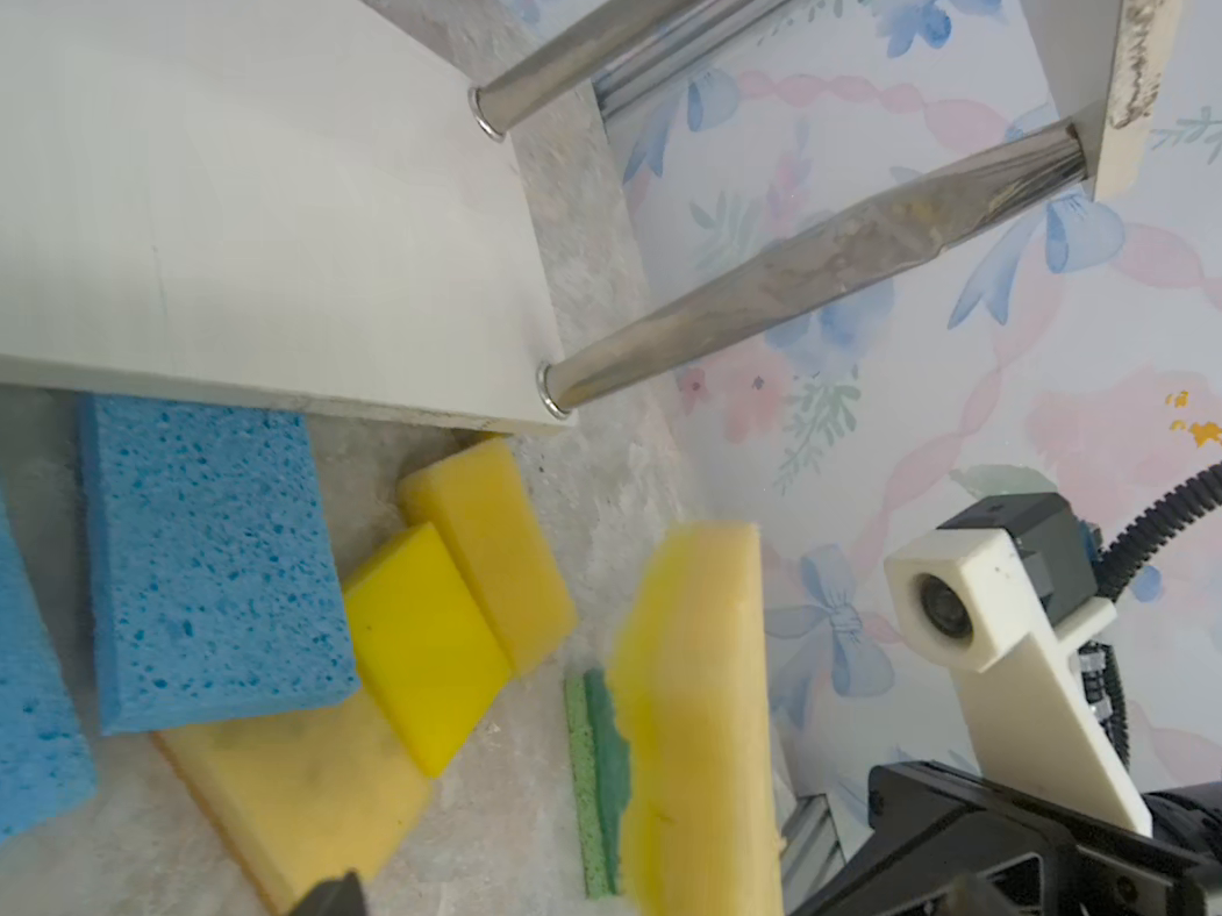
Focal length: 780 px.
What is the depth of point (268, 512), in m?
0.29
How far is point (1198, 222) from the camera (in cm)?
63.6
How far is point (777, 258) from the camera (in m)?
0.37
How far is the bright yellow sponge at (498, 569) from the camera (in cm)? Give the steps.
Physical size ≈ 11.2 cm
Opposite edges: (448, 457), (540, 662)
Apparent size = √((540 - 448)² + (662 - 457)²) = 225 px
Depth = focal length · physical size / apparent size = 780 · 11.2 / 225 = 38.8 cm
